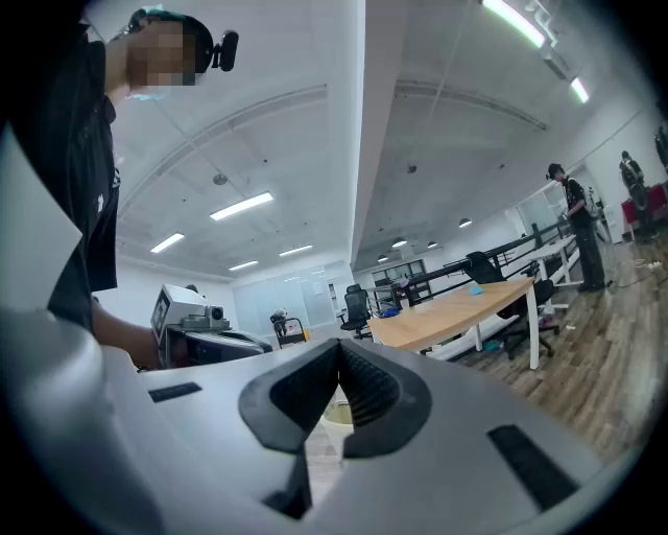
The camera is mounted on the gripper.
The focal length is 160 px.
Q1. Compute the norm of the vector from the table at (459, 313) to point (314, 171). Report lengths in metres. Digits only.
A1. 3.43

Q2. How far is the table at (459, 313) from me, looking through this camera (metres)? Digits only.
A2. 0.76

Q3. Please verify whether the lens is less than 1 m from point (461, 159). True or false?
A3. false

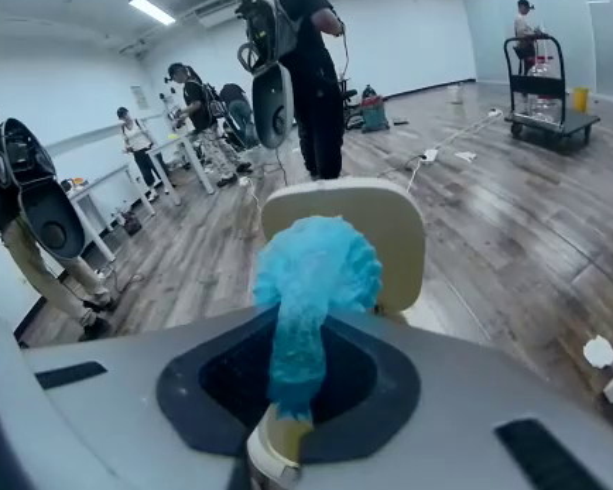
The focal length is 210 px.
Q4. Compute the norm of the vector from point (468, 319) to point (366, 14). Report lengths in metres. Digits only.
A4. 5.71

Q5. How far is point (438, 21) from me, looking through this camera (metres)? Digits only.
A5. 2.88

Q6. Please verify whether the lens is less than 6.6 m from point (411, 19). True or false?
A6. true

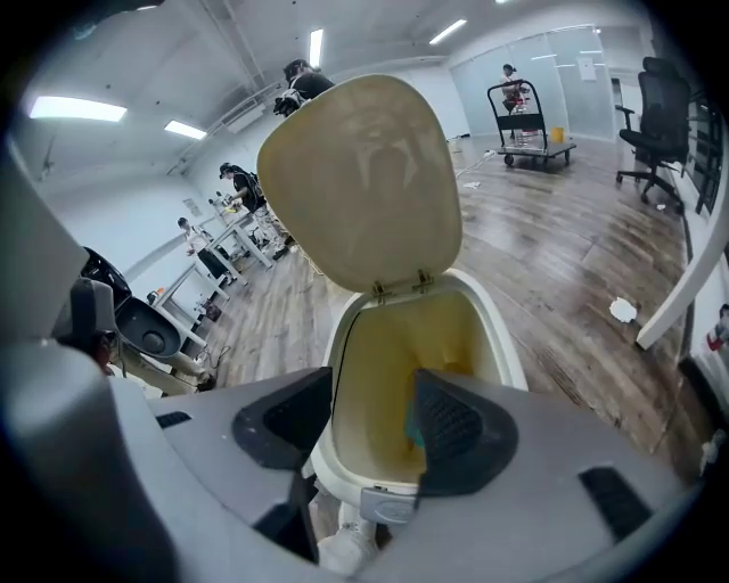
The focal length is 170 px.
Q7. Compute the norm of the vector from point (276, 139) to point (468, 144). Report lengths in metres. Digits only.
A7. 4.79

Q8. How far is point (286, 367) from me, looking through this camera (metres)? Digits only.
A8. 0.81

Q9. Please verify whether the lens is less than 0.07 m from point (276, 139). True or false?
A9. false

